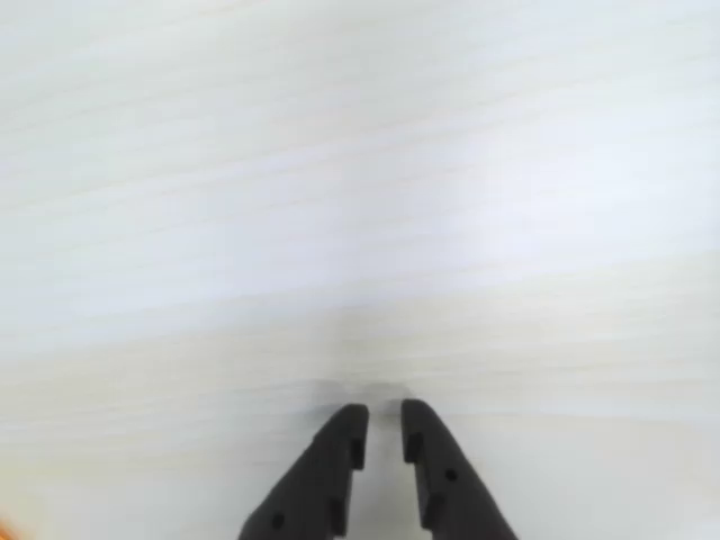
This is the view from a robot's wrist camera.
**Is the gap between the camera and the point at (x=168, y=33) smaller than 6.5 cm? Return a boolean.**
False

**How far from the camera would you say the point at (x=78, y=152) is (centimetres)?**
About 14.4 cm.

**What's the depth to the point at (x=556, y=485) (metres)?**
About 0.124 m.

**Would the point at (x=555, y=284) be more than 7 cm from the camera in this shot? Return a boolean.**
True

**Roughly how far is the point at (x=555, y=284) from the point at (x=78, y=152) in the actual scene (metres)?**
About 0.171 m.

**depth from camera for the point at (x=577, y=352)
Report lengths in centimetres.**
About 12.1 cm.

